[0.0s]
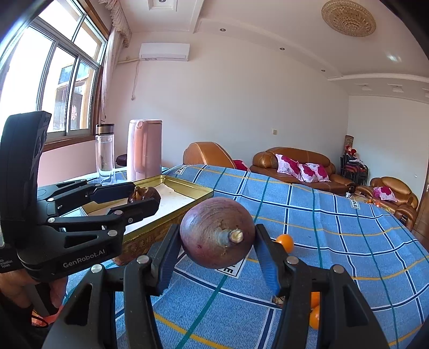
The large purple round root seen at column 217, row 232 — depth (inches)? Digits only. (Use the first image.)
3.5
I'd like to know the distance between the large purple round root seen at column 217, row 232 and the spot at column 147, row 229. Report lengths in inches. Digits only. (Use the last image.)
7.2
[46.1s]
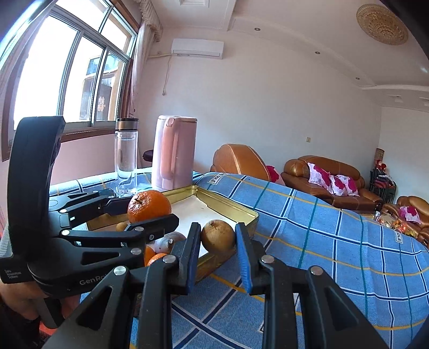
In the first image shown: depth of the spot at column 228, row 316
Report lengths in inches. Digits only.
5.7
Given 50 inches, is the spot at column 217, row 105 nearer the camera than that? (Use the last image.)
No
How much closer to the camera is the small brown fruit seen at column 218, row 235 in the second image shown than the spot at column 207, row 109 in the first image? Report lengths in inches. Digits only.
91.5
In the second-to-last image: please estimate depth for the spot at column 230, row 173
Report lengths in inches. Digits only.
21.8
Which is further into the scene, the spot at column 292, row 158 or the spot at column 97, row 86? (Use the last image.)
spot at column 292, row 158
